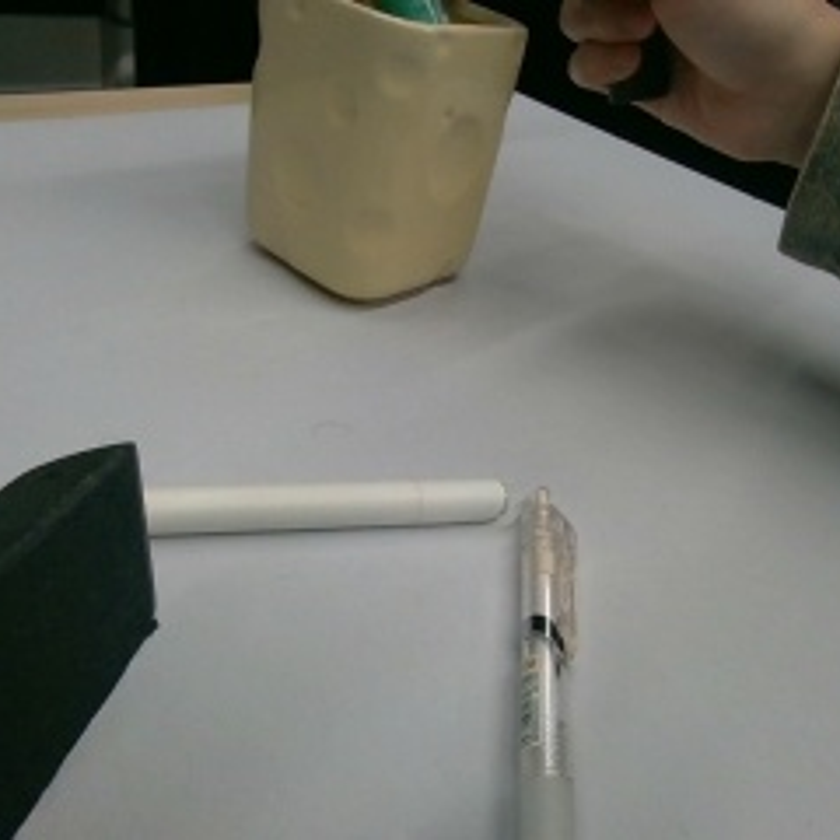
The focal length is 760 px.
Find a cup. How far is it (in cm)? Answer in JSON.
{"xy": [383, 92], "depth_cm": 26.3}
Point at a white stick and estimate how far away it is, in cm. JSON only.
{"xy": [383, 502], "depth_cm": 22.0}
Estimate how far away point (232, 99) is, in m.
0.482
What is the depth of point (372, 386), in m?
0.277
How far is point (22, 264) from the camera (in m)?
0.288
